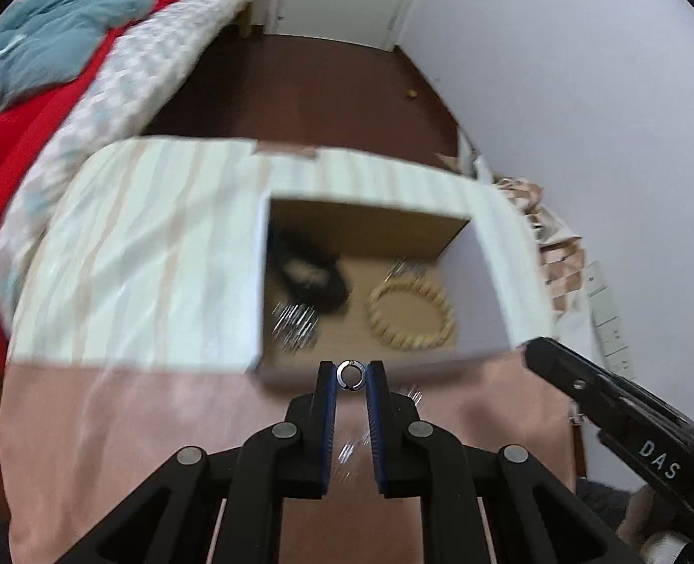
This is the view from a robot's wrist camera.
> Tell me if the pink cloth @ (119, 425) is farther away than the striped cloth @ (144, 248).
No
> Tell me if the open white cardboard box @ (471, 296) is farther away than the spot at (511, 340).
Yes
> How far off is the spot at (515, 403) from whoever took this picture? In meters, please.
0.255 meters
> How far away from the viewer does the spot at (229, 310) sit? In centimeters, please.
23.2 centimeters
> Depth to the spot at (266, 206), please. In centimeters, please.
20.0 centimeters
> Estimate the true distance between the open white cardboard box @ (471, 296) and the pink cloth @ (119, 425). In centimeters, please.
30.1 centimeters
